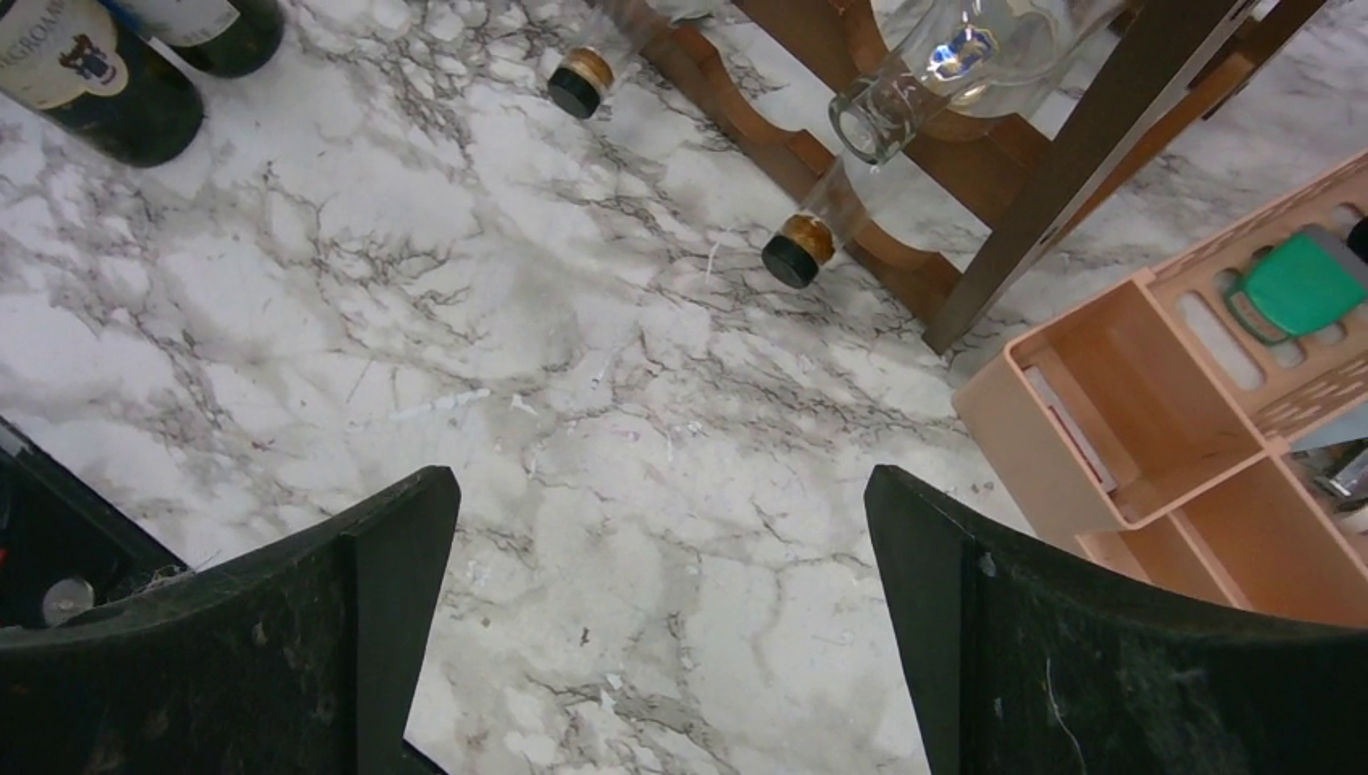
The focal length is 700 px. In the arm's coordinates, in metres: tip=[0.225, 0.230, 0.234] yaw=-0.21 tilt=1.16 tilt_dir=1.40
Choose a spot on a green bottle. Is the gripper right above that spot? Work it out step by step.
Green bottle: at (1304, 286)
Spot straight below the gripper: (726, 547)
Error right in the picture ≈ 0.283 m
Error up in the picture ≈ 0.116 m
Picture right, in the arm's axes = (cos(yaw), sin(yaw)) = (cos(-0.21), sin(-0.21)) = (0.978, -0.208)
Picture up, in the arm's axes = (-sin(yaw), cos(yaw)) = (0.208, 0.978)
Move = error right · picture right + error up · picture up = 0.283 · (0.978, -0.208) + 0.116 · (0.208, 0.978) = (0.301, 0.055) m
Goal = tip + move = (0.225, 0.230) + (0.301, 0.055) = (0.526, 0.285) m
Distance to move = √(0.301² + 0.055²) = 0.306 m
Lined up (within 0.02 m)? 0.306 ≥ 0.02, so no
